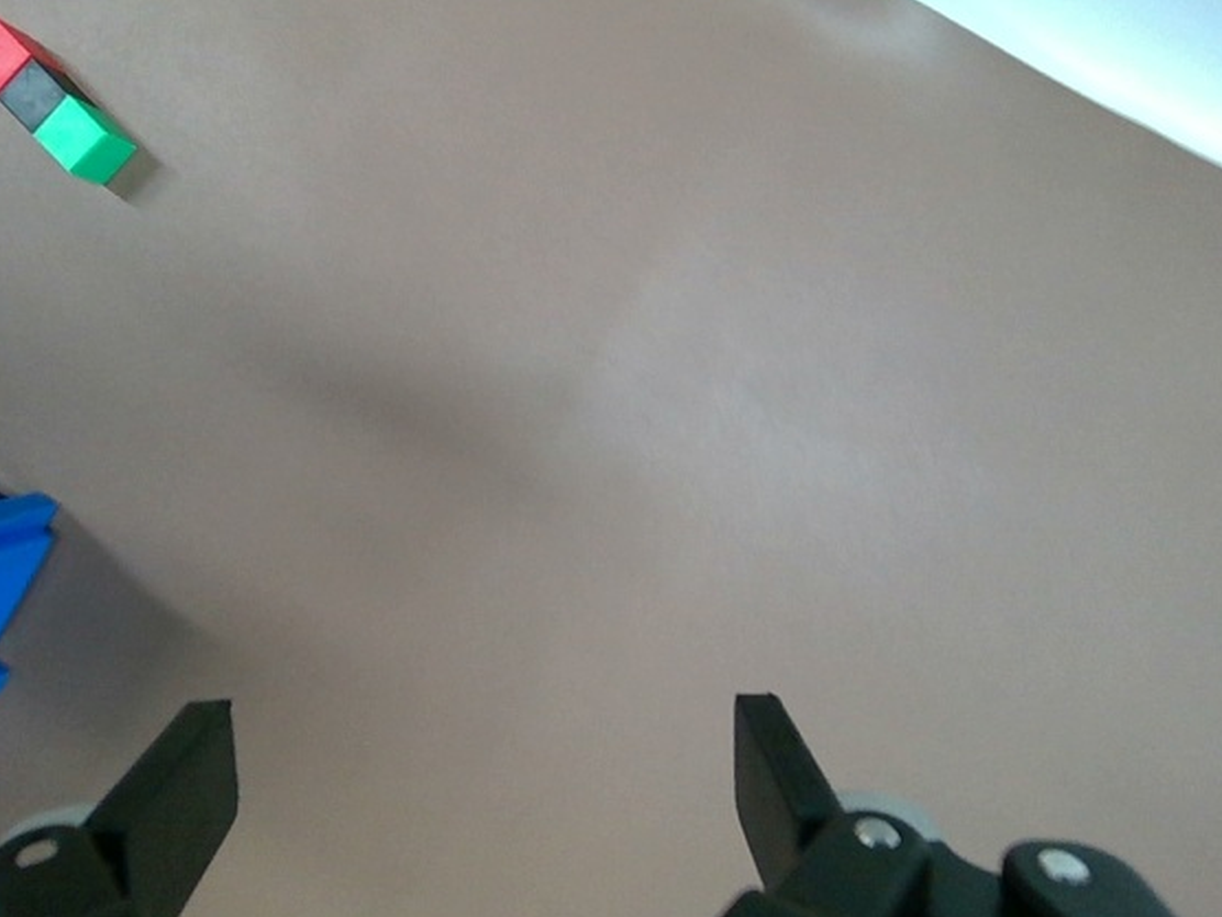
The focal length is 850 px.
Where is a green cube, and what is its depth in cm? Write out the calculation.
Position in the image: (84, 139)
Edges: (62, 165), (108, 118)
Size in pixels = sqrt((108 - 62)^2 + (165 - 118)^2) = 66 px
Physical size: about 4.0 cm
Depth = focal length * physical size / size in pixels = 850 * 4.0 / 66 = 51.5 cm
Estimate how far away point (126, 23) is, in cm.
55.0
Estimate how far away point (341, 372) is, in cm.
54.7
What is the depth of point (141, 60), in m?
0.550
